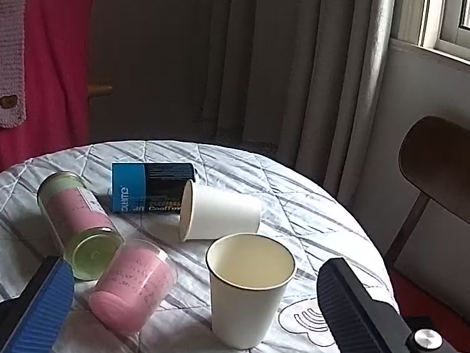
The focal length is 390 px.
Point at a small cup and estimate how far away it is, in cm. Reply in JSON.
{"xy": [139, 275], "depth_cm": 32.5}
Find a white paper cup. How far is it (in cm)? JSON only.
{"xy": [250, 269], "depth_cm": 33.4}
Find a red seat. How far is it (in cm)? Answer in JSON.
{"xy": [414, 301], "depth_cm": 72.6}
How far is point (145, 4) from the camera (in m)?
1.520
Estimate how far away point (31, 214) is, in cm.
47.6
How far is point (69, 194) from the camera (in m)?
0.414
